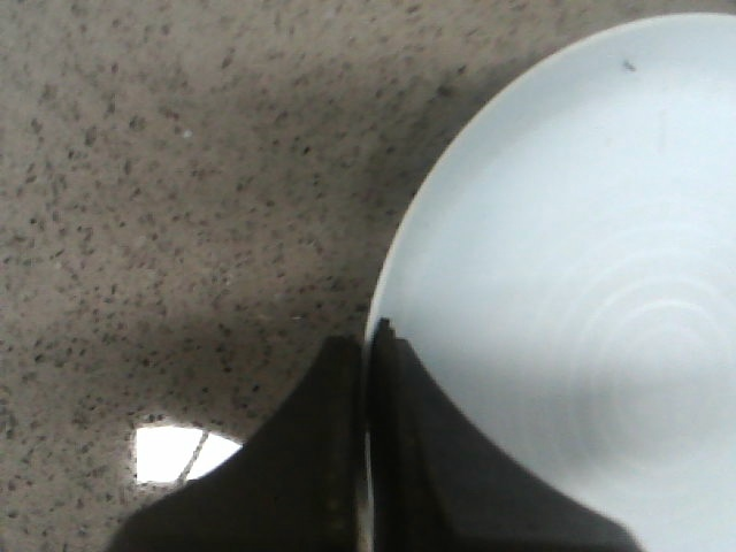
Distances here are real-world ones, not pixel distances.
distance from the point at (119, 470) to the point at (112, 245) - 2.5 inches.
the point at (435, 186) camera depth - 5.8 inches.
the point at (222, 317) z-depth - 6.4 inches.
lens-to-point at (64, 198) distance - 6.4 inches.
